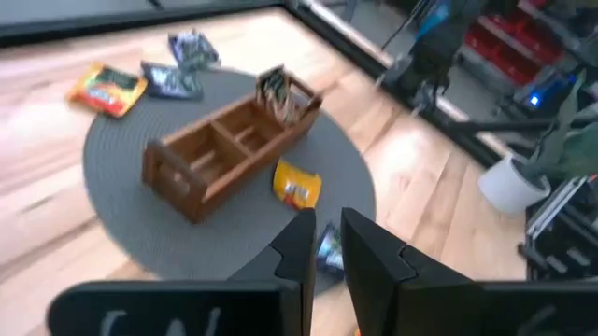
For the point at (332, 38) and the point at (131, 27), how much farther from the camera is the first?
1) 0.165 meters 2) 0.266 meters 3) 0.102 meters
2) 0.266 meters
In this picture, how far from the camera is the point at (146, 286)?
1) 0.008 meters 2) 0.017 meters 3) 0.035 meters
3) 0.035 meters
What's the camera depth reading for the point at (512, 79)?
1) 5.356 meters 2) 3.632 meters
2) 3.632 meters
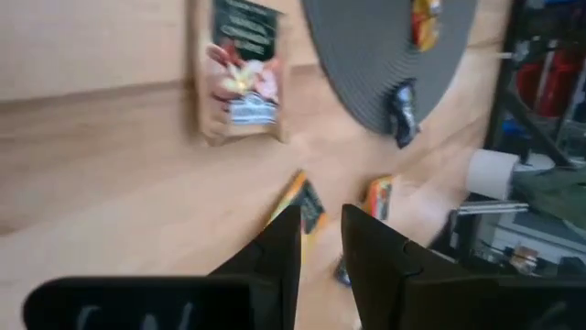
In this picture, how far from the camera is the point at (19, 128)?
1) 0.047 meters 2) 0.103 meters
2) 0.103 meters
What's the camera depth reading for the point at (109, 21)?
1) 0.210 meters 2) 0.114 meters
2) 0.114 meters
